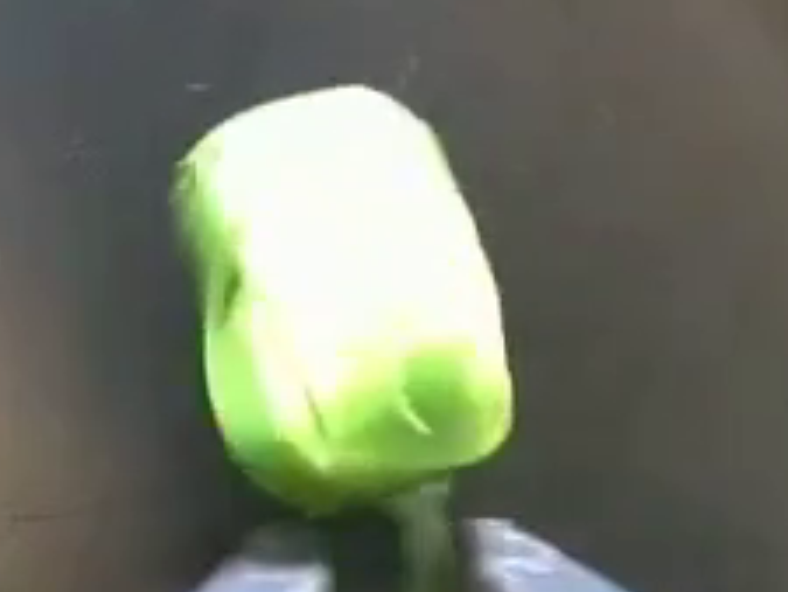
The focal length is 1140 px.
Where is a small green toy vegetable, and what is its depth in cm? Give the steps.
Position in the image: (344, 341)
Edge pixels: (208, 386), (501, 334)
Size in pixels = √((501 - 208)² + (386 - 334)²) = 298 px
Real size ≈ 2.6 cm
Depth = focal length × real size / size in pixels = 1140 × 2.6 / 298 = 9.9 cm
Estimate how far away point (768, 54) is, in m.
0.116
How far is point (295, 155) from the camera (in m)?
0.099
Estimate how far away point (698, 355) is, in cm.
11.4
